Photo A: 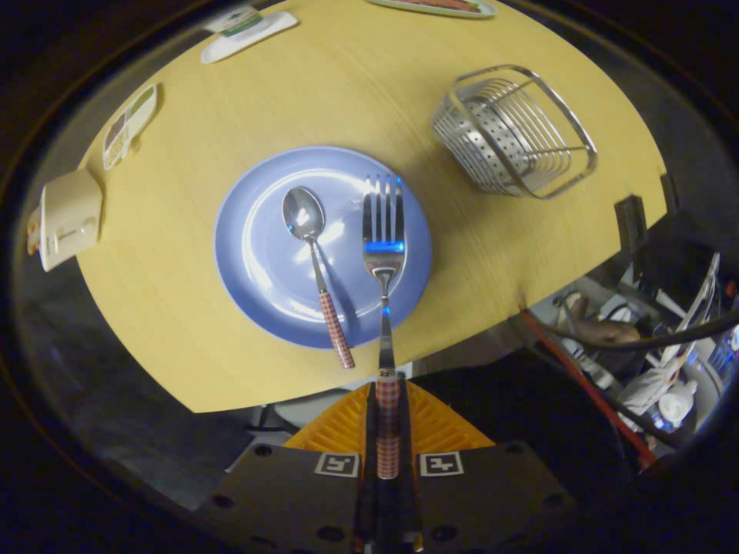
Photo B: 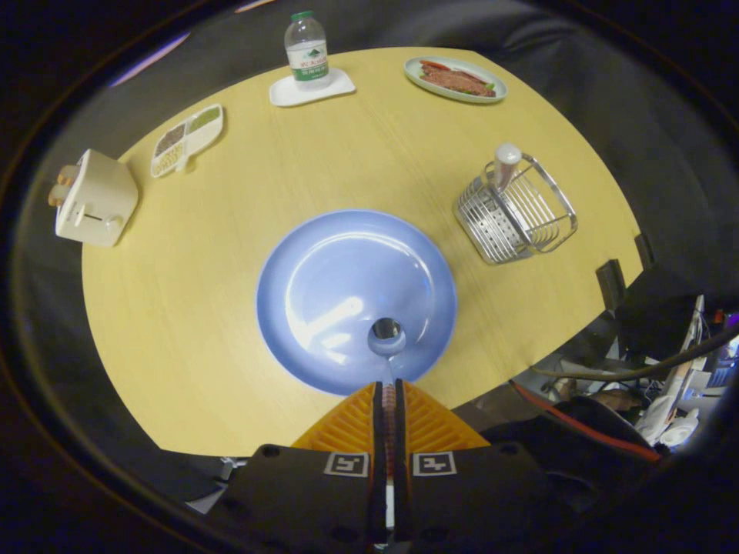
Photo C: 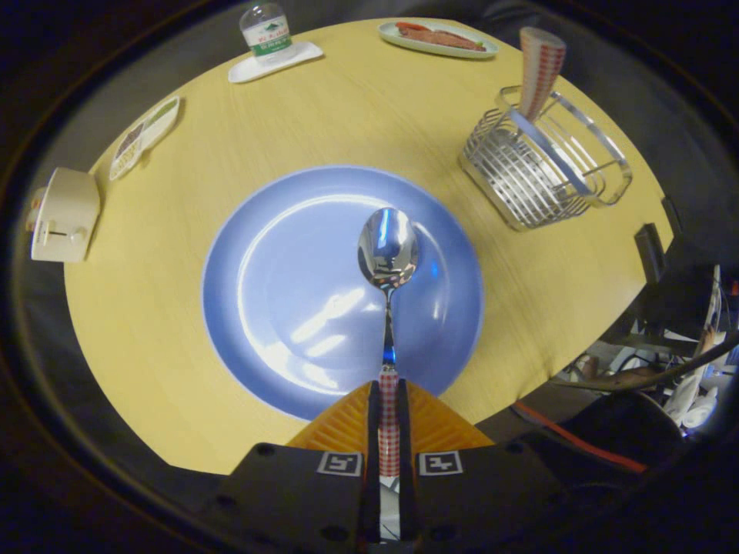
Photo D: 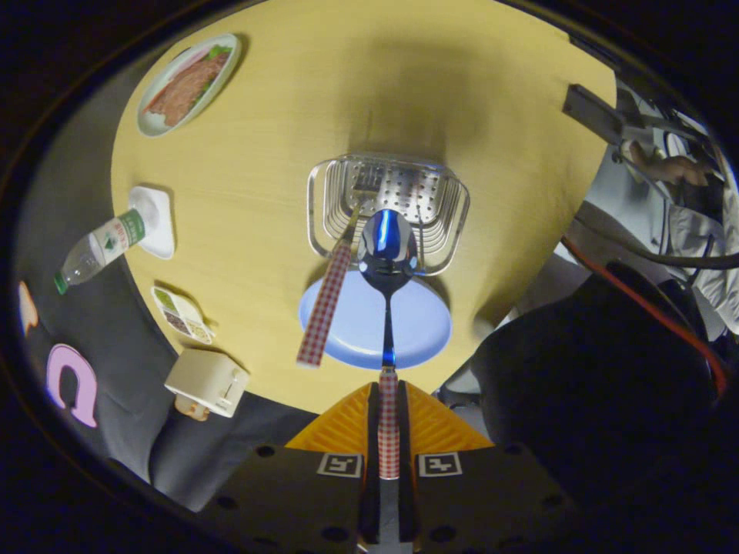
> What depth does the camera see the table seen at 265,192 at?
From where the picture was taken, the table seen at 265,192 is about 0.249 metres away.
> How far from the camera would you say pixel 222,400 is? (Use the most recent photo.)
Seen from the camera, pixel 222,400 lies at a depth of 0.413 metres.
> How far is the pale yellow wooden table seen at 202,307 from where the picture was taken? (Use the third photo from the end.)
The pale yellow wooden table seen at 202,307 is at a depth of 0.252 metres.
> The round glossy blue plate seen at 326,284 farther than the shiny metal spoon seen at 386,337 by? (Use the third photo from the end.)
Depth-wise, the round glossy blue plate seen at 326,284 exceeds the shiny metal spoon seen at 386,337 by 0.065 metres.
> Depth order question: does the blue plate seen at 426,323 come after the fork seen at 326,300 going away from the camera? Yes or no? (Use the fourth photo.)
Yes
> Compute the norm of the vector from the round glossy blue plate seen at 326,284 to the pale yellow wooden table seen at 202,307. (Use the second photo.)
Straight-line distance, the round glossy blue plate seen at 326,284 to the pale yellow wooden table seen at 202,307: 0.160 metres.
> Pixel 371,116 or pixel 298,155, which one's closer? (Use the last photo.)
Of pixel 298,155 and pixel 371,116, the shallower in depth is pixel 371,116.
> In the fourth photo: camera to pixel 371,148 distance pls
Pixel 371,148 lies at roughly 0.206 metres from the camera.
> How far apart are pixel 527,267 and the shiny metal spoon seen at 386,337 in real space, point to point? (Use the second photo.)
The vector from pixel 527,267 to the shiny metal spoon seen at 386,337 has a length of 0.201 metres.
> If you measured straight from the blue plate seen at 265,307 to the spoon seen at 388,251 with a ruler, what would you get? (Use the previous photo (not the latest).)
From the blue plate seen at 265,307 to the spoon seen at 388,251 it is 0.101 metres.
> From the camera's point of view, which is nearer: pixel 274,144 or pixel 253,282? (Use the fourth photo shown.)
Pixel 274,144 and pixel 253,282 differ in depth, and the closer of them is pixel 274,144.
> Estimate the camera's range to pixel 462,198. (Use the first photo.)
From the lens, pixel 462,198 is about 0.202 metres away.
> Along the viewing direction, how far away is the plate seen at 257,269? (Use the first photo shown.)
The distance between the camera and the plate seen at 257,269 comes out to 0.231 metres.
